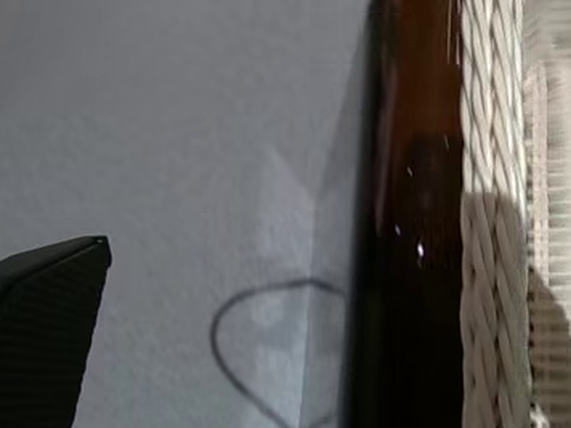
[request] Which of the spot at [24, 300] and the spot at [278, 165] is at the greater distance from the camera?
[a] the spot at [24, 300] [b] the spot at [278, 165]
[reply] [b]
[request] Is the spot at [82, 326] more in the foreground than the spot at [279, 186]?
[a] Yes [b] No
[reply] [a]
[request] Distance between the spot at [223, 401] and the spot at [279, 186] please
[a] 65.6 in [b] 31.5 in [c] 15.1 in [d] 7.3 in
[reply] [d]
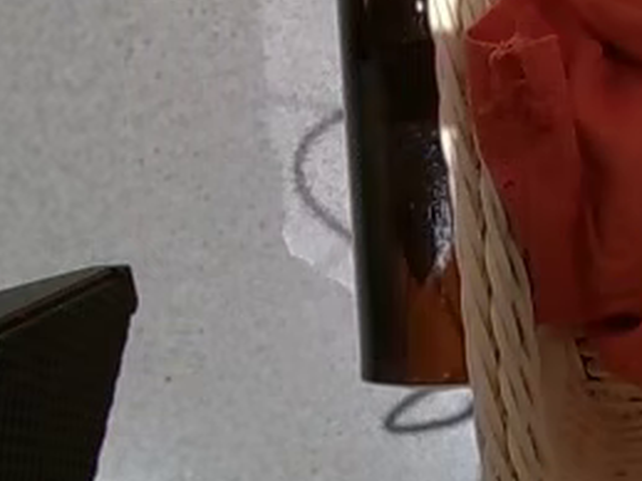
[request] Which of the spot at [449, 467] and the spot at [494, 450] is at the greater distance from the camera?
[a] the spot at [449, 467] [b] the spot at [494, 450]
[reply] [a]
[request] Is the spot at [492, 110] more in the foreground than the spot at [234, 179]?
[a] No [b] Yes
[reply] [b]
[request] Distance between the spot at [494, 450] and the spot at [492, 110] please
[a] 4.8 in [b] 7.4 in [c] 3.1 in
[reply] [c]
